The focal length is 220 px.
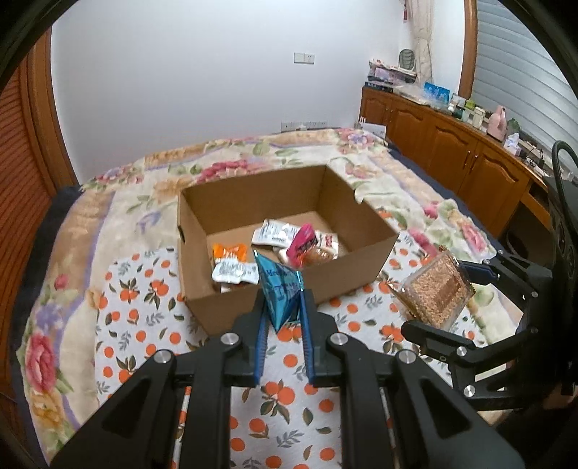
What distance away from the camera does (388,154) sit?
92.7cm

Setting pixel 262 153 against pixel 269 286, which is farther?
pixel 262 153

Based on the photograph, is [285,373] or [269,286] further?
[285,373]

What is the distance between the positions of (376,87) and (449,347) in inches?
80.87

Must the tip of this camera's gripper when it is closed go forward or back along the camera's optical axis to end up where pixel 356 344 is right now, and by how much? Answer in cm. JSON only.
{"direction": "back", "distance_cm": 6.0}

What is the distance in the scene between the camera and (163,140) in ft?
4.513

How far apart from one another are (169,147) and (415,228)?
1683mm

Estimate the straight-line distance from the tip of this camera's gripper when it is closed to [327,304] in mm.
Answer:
251

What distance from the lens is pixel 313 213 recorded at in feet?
1.733

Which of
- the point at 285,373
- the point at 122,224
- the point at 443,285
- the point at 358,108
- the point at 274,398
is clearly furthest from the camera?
the point at 358,108

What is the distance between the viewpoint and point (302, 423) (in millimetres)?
220

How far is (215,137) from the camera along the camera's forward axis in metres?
1.537

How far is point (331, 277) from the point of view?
301 mm

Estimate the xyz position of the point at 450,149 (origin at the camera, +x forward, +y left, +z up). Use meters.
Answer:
(1.040, -1.042, 0.577)

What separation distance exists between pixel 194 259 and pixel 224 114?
1.522 meters

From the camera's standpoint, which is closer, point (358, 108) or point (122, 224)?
point (122, 224)

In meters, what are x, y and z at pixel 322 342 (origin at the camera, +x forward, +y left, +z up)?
(0.076, -0.013, -0.038)

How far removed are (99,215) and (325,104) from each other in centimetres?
182.2

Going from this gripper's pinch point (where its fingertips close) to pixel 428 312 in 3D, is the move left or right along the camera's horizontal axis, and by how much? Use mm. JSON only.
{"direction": "right", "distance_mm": 100}

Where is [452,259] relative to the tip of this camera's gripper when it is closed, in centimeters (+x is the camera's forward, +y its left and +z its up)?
(3.0, -15.0, 1.7)

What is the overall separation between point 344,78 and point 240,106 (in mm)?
931

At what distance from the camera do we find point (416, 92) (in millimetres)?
1176

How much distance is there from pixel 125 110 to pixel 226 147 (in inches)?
42.65

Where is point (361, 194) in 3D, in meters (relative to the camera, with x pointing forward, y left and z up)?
(0.645, -0.228, 0.139)

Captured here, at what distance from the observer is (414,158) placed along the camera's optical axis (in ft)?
4.504

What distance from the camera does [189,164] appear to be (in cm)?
76.6

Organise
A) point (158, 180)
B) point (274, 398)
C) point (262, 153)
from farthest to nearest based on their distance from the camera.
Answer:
point (262, 153) → point (158, 180) → point (274, 398)
